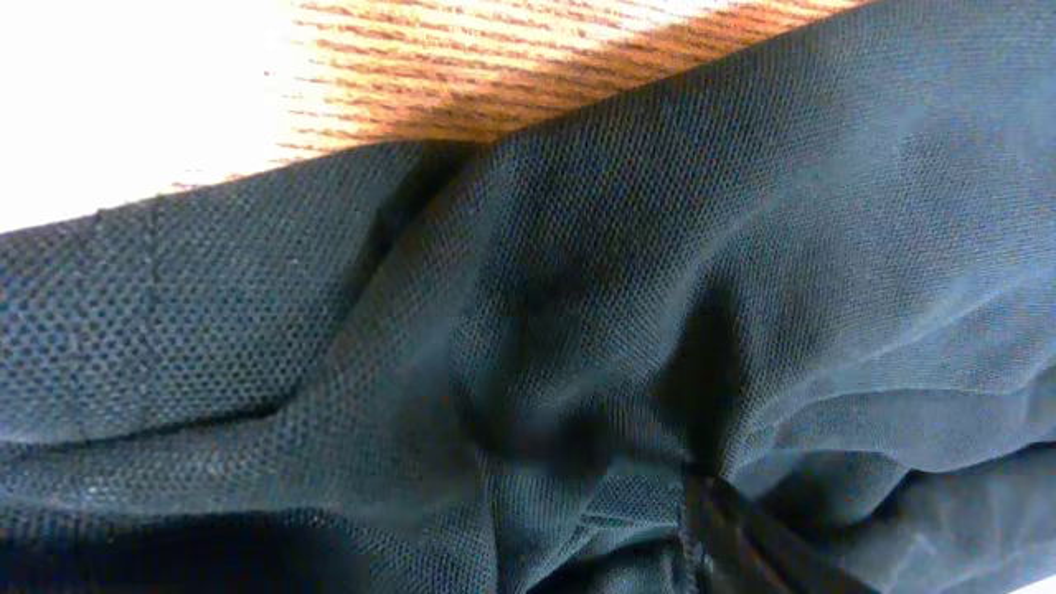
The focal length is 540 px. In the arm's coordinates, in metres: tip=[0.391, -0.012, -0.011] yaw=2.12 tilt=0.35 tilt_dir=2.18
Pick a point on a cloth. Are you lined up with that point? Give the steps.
Cloth: pixel (383, 362)
Spot straight below the gripper: (514, 467)
Gap right in the image ≈ -0.021 m
Gap up in the image ≈ 0.028 m
Image right, in the arm's axes = (cos(yaw), sin(yaw)) = (cos(2.12), sin(2.12)) = (-0.522, 0.853)
Image up, in the arm's axes = (-sin(yaw), cos(yaw)) = (-0.853, -0.522)
Move = gap right × image right + gap up × image up = -0.021 × (-0.522, 0.853) + 0.028 × (-0.853, -0.522) = (-0.013, -0.033) m
New position = tip + move = (0.391, -0.012) + (-0.013, -0.033) = (0.378, -0.045) m
Length of the move = √((-0.013)² + (-0.033)²) = 0.035 m
Lined up (within 0.02 m)? 0.035 ≥ 0.02, so no
